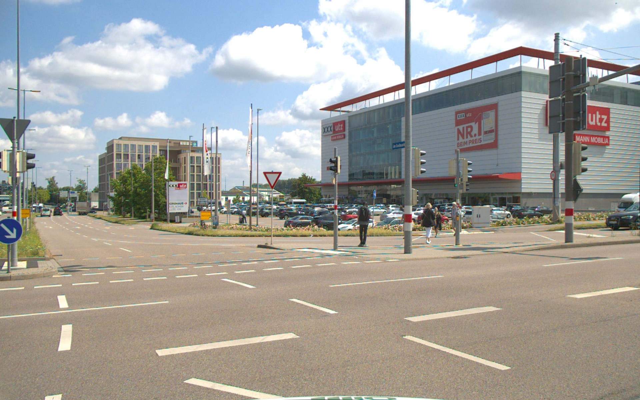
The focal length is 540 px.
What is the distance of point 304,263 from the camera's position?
14.1 meters

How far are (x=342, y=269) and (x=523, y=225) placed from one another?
24939mm

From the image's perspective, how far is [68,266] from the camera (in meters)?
15.6

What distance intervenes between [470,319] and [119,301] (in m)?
5.78

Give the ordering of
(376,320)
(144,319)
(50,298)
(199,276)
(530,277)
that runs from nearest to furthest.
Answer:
(376,320) < (144,319) < (50,298) < (530,277) < (199,276)

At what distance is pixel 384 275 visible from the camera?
1120 cm

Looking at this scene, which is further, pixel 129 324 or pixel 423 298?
pixel 423 298

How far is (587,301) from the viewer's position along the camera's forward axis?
768 centimetres

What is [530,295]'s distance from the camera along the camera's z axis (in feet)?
27.5

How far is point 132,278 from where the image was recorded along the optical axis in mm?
12293

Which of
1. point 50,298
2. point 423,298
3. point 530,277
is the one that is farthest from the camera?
point 530,277

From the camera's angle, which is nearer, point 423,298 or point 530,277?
point 423,298

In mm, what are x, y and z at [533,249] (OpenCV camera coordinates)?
(6470, 1568, 16720)

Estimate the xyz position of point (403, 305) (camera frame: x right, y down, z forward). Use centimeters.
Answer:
(115, 151, 786)

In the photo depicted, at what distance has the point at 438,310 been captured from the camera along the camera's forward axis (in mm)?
7465

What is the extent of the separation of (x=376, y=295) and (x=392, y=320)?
191 cm

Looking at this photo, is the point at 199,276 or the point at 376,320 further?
the point at 199,276

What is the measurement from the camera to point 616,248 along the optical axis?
1620cm

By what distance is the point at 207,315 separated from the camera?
754 cm

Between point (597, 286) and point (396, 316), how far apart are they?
4051 millimetres

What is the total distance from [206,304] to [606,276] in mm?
7354

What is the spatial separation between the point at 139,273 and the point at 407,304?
7.89 metres

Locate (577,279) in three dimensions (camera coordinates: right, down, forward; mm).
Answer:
(4667, 1451, 9944)
